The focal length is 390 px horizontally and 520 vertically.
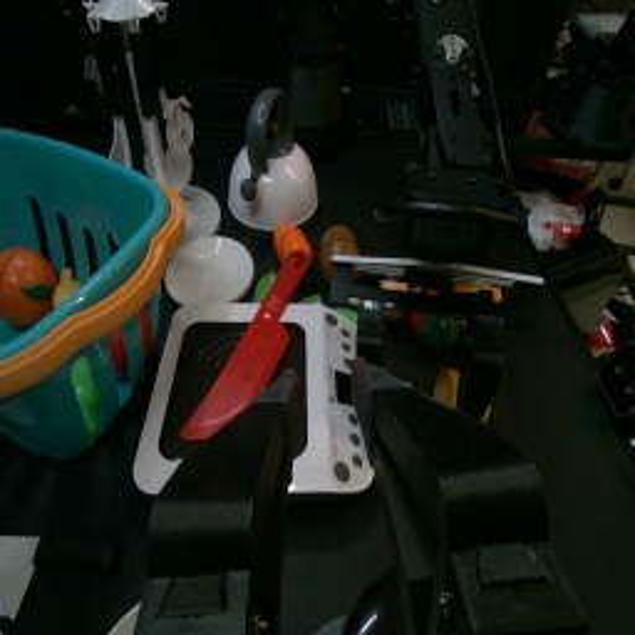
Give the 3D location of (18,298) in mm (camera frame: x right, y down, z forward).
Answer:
(-271, -15, 348)

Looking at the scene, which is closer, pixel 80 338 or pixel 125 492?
pixel 80 338

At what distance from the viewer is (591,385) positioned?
36.8 centimetres

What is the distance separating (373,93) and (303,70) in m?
0.232

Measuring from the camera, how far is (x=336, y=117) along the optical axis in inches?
24.84

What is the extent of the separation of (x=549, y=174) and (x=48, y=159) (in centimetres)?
104.5

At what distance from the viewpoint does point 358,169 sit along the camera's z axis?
0.596m

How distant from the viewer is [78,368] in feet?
0.854

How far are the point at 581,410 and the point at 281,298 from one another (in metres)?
0.287

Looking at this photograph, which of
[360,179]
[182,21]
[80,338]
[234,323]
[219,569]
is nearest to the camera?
[219,569]

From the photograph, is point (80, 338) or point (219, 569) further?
point (80, 338)

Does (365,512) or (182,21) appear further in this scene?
(182,21)

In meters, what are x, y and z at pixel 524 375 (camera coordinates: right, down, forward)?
(0.199, 0.040, 0.373)

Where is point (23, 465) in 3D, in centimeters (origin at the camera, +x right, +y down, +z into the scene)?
(-23.0, 8.4, 30.0)

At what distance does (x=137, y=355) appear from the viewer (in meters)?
0.315

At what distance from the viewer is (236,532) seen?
0.227 ft

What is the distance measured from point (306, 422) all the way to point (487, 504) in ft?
0.773

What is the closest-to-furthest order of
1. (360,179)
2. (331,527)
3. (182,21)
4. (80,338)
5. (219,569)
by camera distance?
(219,569)
(80,338)
(331,527)
(360,179)
(182,21)

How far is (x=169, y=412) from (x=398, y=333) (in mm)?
225

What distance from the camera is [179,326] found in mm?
353

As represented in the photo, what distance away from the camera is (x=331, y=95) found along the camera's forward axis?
2.022 ft

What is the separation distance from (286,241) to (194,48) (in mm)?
481

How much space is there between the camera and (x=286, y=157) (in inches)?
18.98
